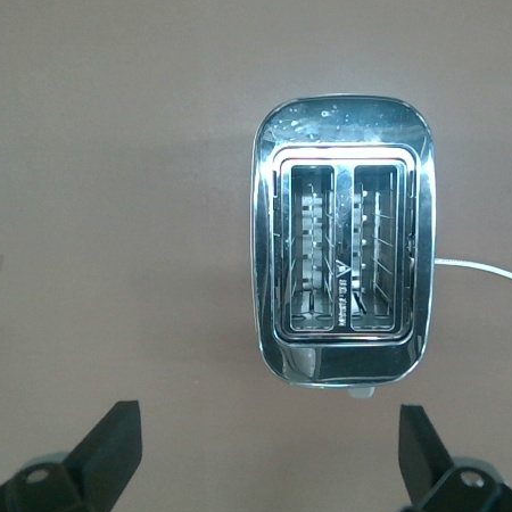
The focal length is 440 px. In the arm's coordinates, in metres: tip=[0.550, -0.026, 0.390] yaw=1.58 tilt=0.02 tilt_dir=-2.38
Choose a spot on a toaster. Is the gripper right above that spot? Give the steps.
Toaster: pixel (341, 271)
Spot straight below the gripper: (292, 298)
Gap right in the picture ≈ 0.042 m
Gap up in the picture ≈ 0.024 m
Picture right, in the arm's axes = (cos(yaw), sin(yaw)) = (cos(1.58), sin(1.58)) = (-0.009, 1.000)
Picture up, in the arm's axes = (-sin(yaw), cos(yaw)) = (-1.000, -0.009)
Move = gap right * picture right + gap up * picture up = 0.042 * (-0.009, 1.000) + 0.024 * (-1.000, -0.009) = (-0.024, 0.042) m
Target = tip + move = (0.550, -0.026) + (-0.024, 0.042) = (0.526, 0.016) m
Length of the move = sqrt((-0.024)^2 + 0.042^2) = 0.048 m
Lined up (within 0.02 m)? 0.048 >= 0.02, so no
